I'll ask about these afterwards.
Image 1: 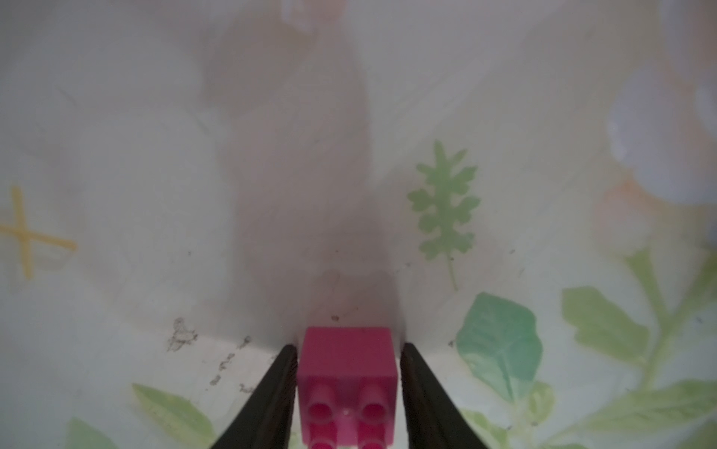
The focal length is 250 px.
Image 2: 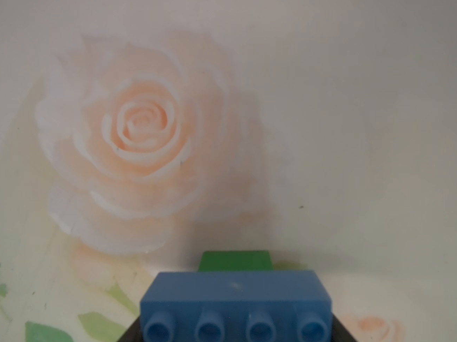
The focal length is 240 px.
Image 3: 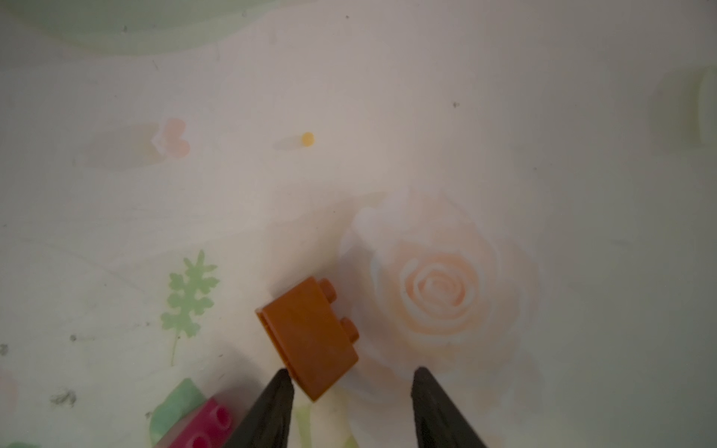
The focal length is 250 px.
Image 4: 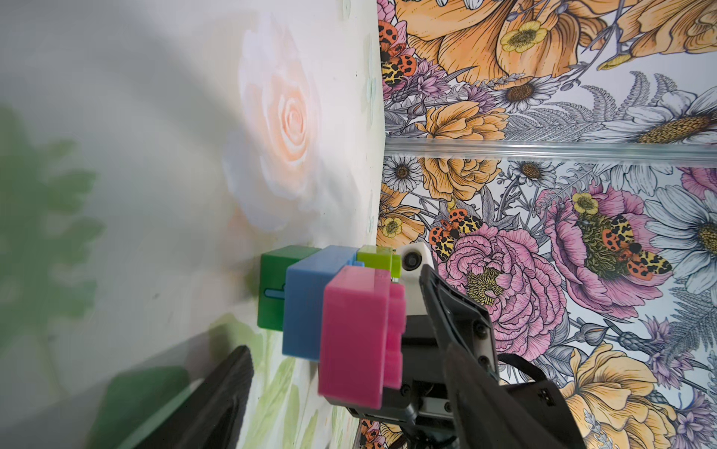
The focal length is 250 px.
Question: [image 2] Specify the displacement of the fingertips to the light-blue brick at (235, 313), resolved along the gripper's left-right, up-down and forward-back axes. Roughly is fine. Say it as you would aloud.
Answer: left: zero centimetres, up: two centimetres and back: one centimetre

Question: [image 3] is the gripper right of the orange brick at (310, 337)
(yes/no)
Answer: yes

